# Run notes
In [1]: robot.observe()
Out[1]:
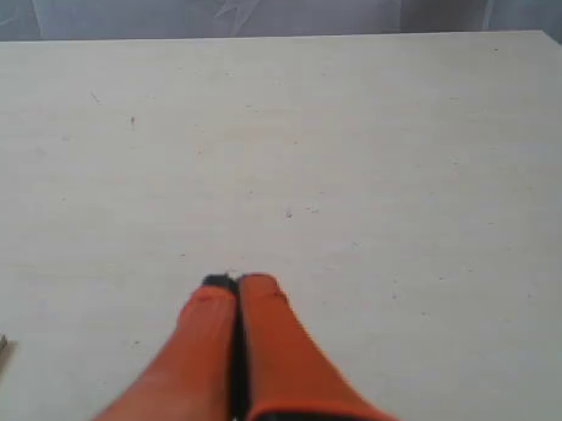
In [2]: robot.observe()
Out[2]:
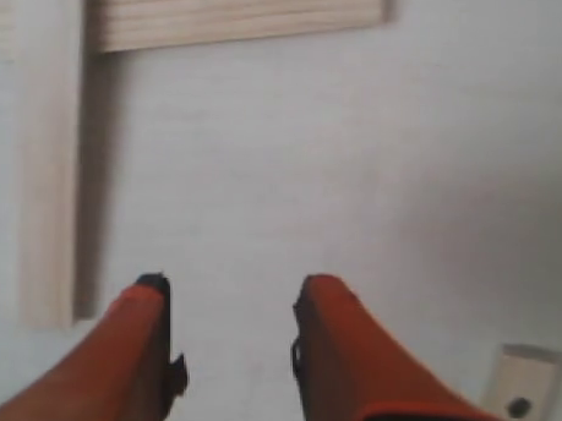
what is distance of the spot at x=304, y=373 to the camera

11.8 cm.

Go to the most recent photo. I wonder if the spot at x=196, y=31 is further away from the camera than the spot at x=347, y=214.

No.

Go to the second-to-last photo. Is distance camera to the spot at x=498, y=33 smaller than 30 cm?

No.

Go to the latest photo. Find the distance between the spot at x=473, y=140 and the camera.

19.3 cm.

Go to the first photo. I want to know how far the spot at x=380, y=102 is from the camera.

55.1 cm.

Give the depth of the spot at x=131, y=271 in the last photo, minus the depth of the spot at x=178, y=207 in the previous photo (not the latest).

-23.4 cm.

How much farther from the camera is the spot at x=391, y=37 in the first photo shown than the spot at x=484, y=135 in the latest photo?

47.5 cm.

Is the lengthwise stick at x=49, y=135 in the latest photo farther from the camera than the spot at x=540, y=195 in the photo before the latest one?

No.

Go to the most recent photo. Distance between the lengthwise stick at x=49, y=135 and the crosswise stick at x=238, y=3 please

6.5 cm.

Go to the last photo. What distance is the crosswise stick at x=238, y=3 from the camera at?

16.5 cm.

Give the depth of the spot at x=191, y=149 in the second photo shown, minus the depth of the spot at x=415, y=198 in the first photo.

-25.5 cm.

